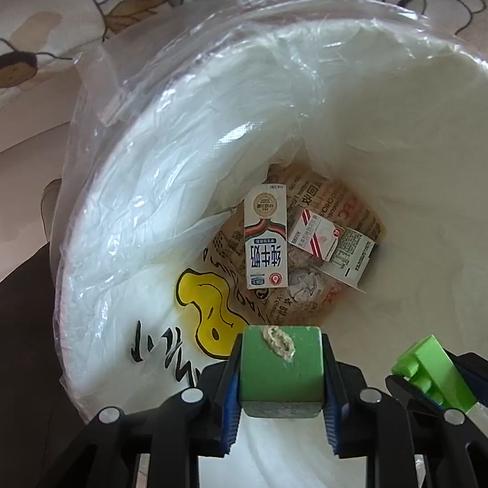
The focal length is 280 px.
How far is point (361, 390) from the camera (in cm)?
8.2
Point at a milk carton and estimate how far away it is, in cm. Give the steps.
Pixel: (265, 239)
Opposite edges: (244, 236), (287, 236)
Apparent size = 287 - 244 = 43 px
Real size ≈ 4.8 cm
Distance from the camera = focal length * real size / apparent size = 280 * 4.8 / 43 = 31.3 cm
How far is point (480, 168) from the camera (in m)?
0.129
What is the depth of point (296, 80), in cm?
8.3
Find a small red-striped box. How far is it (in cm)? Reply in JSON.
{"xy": [329, 241], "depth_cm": 32.5}
